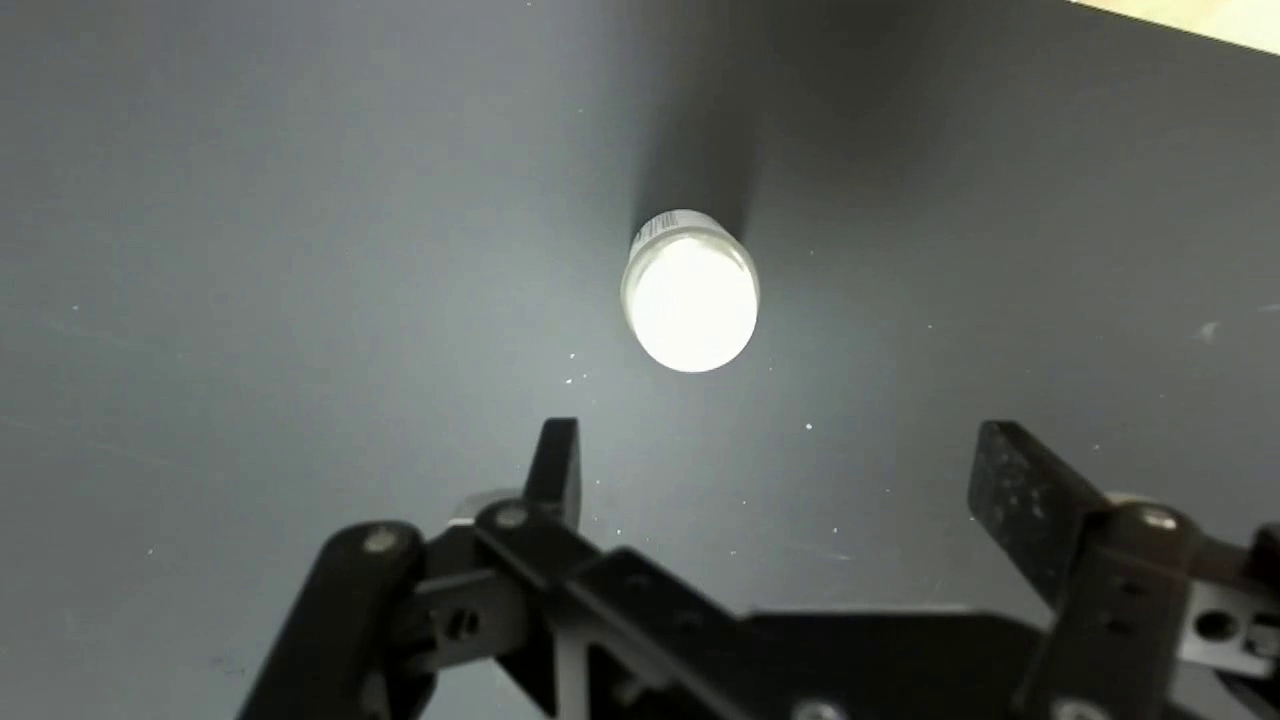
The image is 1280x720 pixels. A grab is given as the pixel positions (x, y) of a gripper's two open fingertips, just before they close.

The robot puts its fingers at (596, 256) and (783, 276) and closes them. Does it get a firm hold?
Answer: Yes

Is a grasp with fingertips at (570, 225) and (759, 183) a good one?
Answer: No

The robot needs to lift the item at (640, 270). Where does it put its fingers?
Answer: [[601, 313], [779, 257]]

